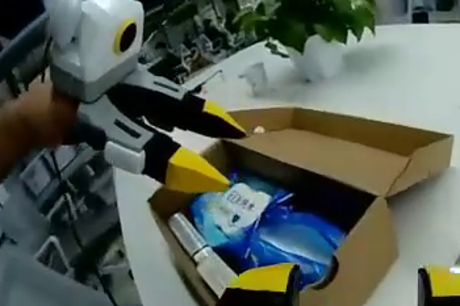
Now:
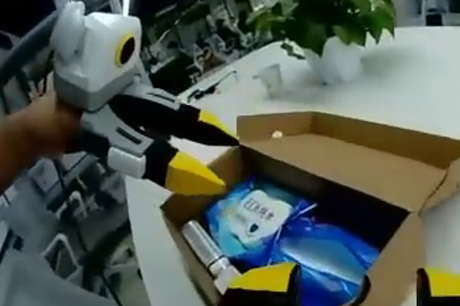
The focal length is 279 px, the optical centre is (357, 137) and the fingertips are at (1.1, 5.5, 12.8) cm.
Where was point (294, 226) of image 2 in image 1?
[272, 214]
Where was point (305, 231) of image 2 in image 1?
[282, 219]
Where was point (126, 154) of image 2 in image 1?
[124, 149]
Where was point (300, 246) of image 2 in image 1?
[278, 233]
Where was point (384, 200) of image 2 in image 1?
[355, 187]
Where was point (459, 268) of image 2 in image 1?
[436, 256]
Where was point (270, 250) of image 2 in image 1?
[249, 238]
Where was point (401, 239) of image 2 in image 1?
[369, 222]
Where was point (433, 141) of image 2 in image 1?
[406, 132]
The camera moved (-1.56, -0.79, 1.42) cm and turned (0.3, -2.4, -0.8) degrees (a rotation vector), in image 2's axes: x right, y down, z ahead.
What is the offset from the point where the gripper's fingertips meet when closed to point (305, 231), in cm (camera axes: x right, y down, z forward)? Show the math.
Same point in image 1: (282, 219)
Lens distortion: too large to triangulate
Estimated depth ≈ 25.0 cm
Right of the camera ≈ -4.9 cm
Down from the camera ≈ 8.9 cm
From the fingertips = (right, down, depth) − fingertips = (-4.9, 8.9, 25.0) − (1.1, 5.5, 12.8) = (-6.0, 3.4, 12.2) cm
Would the fingertips close on that exact spot? no
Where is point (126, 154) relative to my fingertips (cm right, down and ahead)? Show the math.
Same point in image 1: (124, 149)
Lens distortion: too large to triangulate
Estimated depth ≈ 15.0 cm
Right of the camera ≈ -16.6 cm
Down from the camera ≈ 1.2 cm
From the fingertips = (right, down, depth) − fingertips = (-16.6, 1.2, 15.0) − (1.1, 5.5, 12.8) = (-17.7, -4.3, 2.2) cm
Would the fingertips close on that exact spot? no
